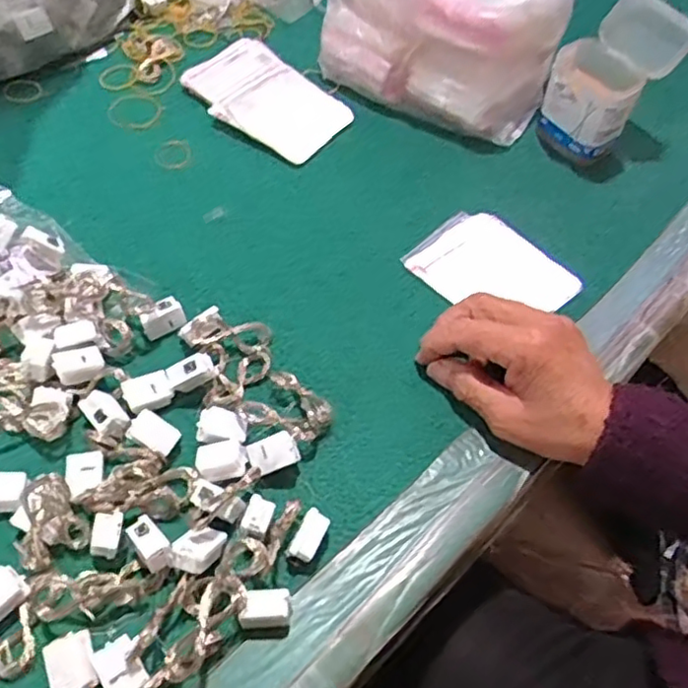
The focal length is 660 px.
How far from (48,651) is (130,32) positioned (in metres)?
0.542

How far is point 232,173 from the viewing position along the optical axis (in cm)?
52.5

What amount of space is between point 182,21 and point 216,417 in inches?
17.14

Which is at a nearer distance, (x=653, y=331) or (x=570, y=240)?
(x=653, y=331)

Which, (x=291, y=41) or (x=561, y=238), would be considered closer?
(x=561, y=238)

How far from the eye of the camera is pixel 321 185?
529 mm

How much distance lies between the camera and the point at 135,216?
0.508m

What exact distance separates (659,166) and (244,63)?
1.201 ft

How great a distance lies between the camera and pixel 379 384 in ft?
1.386

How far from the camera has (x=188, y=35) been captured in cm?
62.9

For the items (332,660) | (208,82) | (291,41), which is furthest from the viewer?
(291,41)

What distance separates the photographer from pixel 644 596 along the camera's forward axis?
719mm

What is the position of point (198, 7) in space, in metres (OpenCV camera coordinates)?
(-0.140, -0.323, 0.646)

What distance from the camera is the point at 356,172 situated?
540 millimetres

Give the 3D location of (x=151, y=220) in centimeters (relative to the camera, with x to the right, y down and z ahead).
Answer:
(-14.6, -9.4, 50.4)

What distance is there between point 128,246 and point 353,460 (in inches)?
9.33

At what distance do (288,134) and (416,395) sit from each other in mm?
251

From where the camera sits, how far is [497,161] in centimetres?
54.2

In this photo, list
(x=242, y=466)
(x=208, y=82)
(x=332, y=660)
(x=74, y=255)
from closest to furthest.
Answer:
(x=332, y=660), (x=242, y=466), (x=74, y=255), (x=208, y=82)

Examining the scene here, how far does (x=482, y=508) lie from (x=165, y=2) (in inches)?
21.89

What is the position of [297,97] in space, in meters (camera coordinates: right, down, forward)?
(-0.039, -0.205, 0.554)

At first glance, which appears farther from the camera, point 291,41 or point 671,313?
point 291,41

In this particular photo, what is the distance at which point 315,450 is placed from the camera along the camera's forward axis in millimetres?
396
